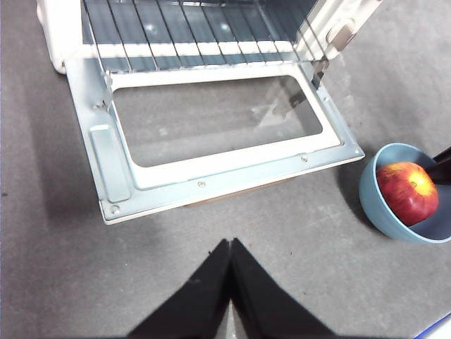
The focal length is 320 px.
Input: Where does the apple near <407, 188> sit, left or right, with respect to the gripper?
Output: Right
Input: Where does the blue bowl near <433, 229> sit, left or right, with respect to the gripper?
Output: Right
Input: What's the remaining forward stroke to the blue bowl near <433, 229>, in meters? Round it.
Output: 0.22 m
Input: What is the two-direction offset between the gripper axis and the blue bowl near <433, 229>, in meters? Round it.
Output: Right 0.23 m and down 0.12 m
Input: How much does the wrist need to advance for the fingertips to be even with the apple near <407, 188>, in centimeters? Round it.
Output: 21 cm
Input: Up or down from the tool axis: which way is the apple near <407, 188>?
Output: Down
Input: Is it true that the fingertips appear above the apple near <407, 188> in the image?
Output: No
